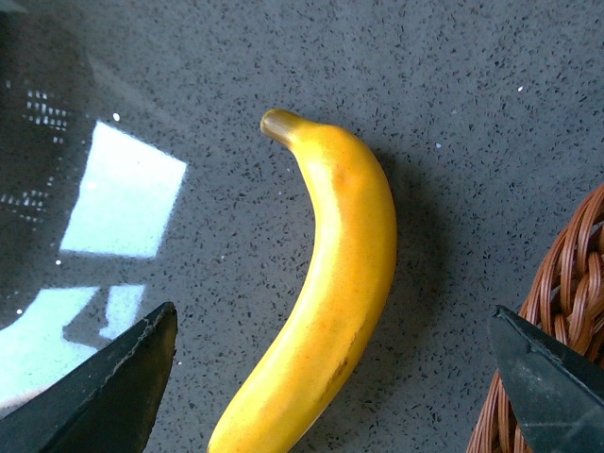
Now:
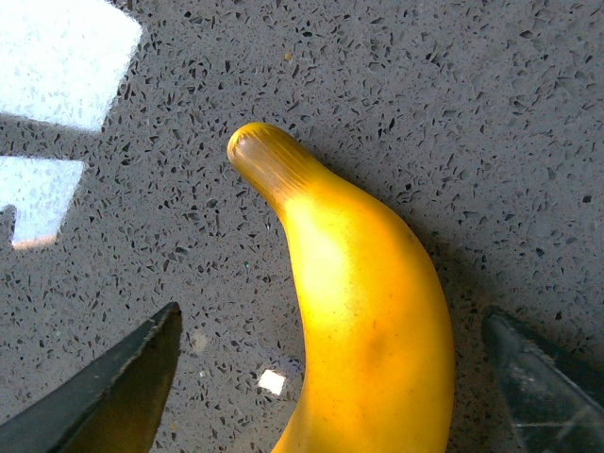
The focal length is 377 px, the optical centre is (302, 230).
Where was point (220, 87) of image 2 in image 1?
[253, 106]
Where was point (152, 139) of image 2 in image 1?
[221, 139]
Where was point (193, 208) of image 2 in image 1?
[247, 169]
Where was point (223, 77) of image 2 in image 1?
[254, 101]
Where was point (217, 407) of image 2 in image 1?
[273, 284]
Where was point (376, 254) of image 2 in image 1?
[334, 140]
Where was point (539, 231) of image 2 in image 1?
[432, 133]
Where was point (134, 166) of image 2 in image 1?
[213, 155]
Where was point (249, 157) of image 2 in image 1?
[271, 122]
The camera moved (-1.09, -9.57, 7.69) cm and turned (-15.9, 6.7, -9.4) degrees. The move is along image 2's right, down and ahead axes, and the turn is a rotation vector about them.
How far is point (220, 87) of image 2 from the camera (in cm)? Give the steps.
Same point in image 1: (253, 106)
Lens distortion: small
With the camera's turn undone = (253, 106) rotated by (15.9, -6.7, 9.4) degrees = (231, -41)
Shift in y = -41 - 87 = -128 px
Pixels from centre = -41 - 230 = -271 px
Depth = (focal length * move down - pixels from centre * move ahead) / shift = (377 * (-9.57) - (-271) * 7.69) / (-128) = (-3607.89 - (-2083.99)) / (-128) = -1523.9 / (-128) = 11.9 cm
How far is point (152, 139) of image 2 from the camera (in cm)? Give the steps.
Same point in image 1: (221, 139)
Lens distortion: small
With the camera's turn undone = (221, 139) rotated by (15.9, -6.7, 9.4) degrees = (188, -7)
Shift in y = -7 - 139 = -146 px
Pixels from centre = -7 - 230 = -237 px
Depth = (focal length * move down - pixels from centre * move ahead) / shift = (377 * (-9.57) - (-237) * 7.69) / (-146) = (-3607.89 - (-1822.53)) / (-146) = -1785.36 / (-146) = 12.2 cm
